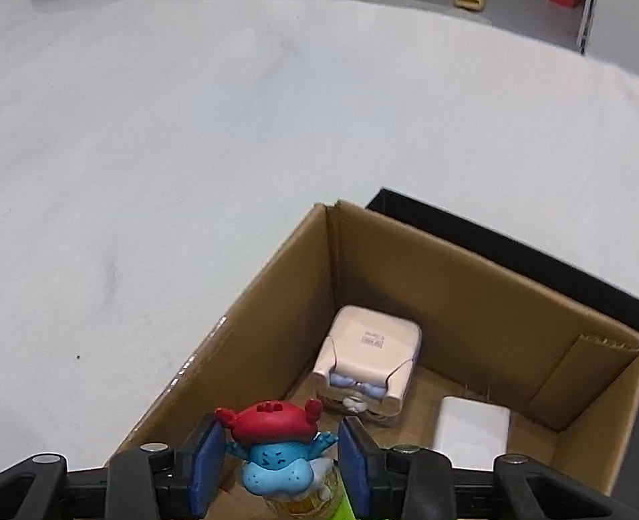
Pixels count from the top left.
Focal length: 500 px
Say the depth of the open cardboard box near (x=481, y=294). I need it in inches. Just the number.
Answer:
8.5
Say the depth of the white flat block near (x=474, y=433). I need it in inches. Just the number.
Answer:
8.9
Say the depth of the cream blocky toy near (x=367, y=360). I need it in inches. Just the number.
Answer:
9.1
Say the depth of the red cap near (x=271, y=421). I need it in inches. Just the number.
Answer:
5.0
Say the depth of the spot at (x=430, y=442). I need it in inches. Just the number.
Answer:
9.6
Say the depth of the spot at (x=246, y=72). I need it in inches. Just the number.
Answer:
20.9
